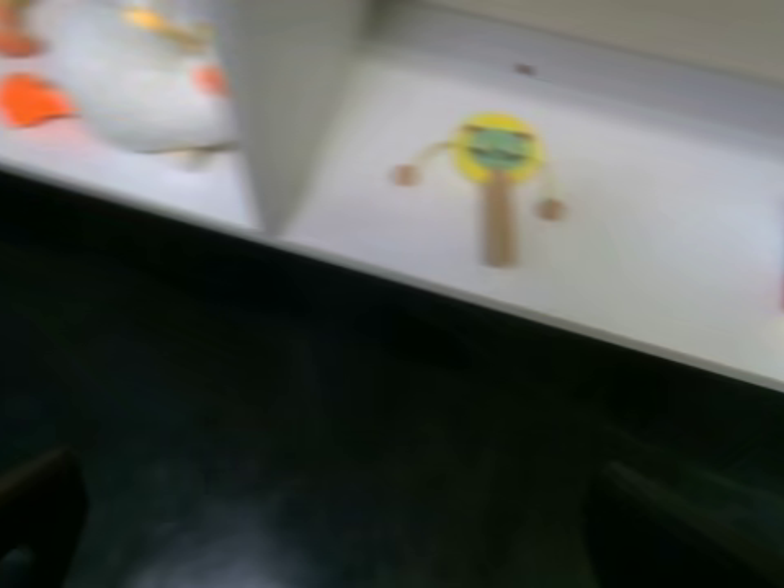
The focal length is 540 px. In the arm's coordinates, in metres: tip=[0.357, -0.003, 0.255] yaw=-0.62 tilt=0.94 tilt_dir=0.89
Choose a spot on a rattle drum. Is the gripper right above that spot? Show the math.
Rattle drum: at (497, 164)
Going straight down, the gripper lands at: (341, 478)
Offset right in the image ≈ 0.085 m
Offset up in the image ≈ 0.173 m
Image right, in the arm's axes = (cos(yaw), sin(yaw)) = (cos(-0.62), sin(-0.62)) = (0.814, -0.581)
Image up, in the arm's axes = (-sin(yaw), cos(yaw)) = (0.581, 0.814)
Move = offset right × image right + offset up × image up = 0.085 × (0.814, -0.581) + 0.173 × (0.581, 0.814) = (0.170, 0.091) m
Goal = tip + move = (0.357, -0.003) + (0.170, 0.091) = (0.527, 0.088) m
Length of the move = √(0.170² + 0.091²) = 0.193 m
Lined up (within 0.02 m)? 0.193 ≥ 0.02, so no
